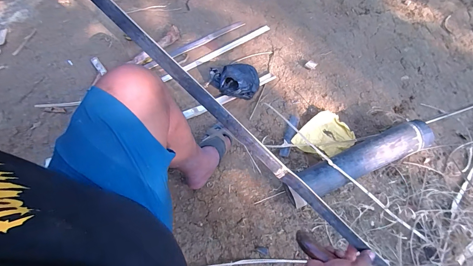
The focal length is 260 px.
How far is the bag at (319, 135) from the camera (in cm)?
88.8
